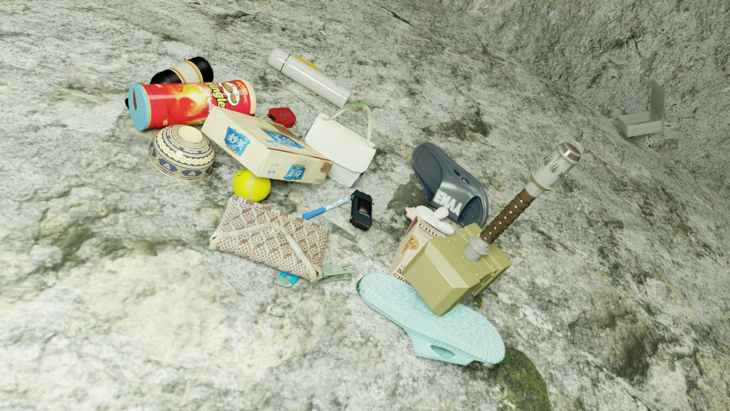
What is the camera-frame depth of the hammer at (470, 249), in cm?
84.8
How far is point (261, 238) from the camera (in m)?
0.843
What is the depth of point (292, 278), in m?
0.909
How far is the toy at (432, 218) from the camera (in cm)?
116.0
